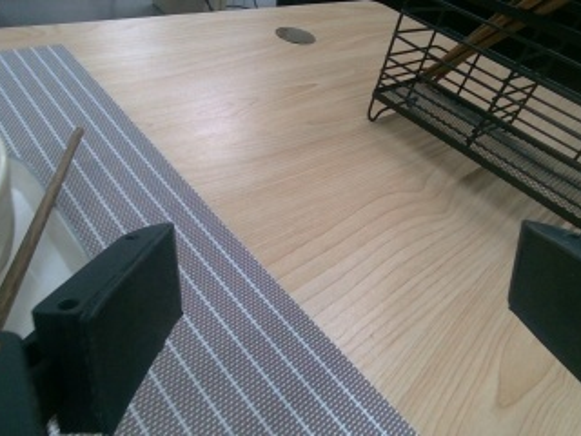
### I'd like to know the distance between pixel x=313, y=186 and pixel x=336, y=335. In millimeters, please.
115 mm

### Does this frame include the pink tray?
No

